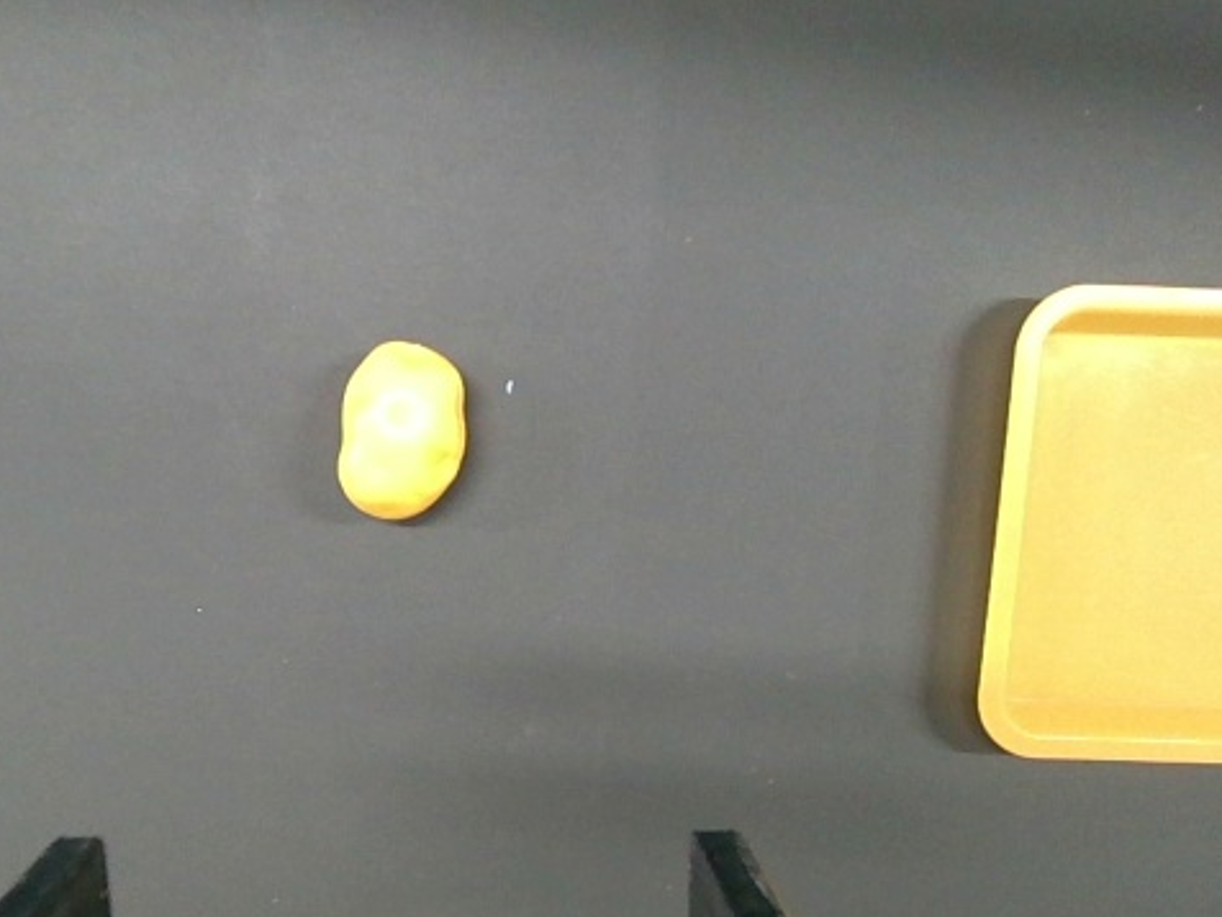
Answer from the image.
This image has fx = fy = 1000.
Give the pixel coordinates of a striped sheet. I don't see any striped sheet in this image.
